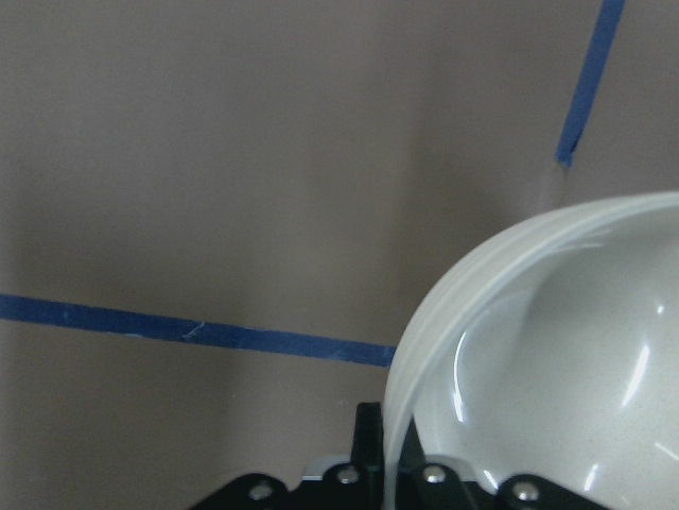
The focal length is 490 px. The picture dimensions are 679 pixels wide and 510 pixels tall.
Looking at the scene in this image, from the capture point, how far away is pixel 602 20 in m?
0.20

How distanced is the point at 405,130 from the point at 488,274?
3.22 inches

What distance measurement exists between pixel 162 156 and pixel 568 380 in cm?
18.7

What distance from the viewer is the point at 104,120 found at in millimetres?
175

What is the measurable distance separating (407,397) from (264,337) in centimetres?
8.4

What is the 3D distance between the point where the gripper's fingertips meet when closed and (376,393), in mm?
60

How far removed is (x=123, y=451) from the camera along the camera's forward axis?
20.6 centimetres

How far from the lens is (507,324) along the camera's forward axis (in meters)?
0.21

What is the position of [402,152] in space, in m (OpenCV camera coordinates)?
(0.024, -0.042, 0.196)

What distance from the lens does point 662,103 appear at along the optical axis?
210 mm

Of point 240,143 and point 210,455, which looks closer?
point 240,143

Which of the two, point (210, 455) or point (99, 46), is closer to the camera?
point (99, 46)

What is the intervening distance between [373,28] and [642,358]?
0.17m

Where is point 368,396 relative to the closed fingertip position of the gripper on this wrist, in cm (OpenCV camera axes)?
(-0.1, 0.5, 5.9)

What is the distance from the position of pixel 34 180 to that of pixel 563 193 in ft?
0.68

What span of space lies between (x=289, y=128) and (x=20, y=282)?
115 millimetres

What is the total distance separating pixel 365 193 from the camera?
0.20 m

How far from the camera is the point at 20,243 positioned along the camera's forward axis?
0.18 m

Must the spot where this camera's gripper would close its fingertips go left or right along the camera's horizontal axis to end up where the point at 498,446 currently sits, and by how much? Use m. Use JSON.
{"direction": "right", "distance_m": 0.054}

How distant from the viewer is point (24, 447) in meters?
0.20

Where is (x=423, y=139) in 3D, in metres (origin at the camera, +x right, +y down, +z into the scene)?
(0.032, -0.047, 0.196)

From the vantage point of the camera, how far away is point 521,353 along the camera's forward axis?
0.21 m

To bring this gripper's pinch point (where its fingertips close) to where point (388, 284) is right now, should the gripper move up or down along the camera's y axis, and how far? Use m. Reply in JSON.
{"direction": "up", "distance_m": 0.046}

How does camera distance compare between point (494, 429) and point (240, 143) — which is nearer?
point (240, 143)

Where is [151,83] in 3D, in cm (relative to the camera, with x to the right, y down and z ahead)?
(-6.8, -6.2, 17.4)
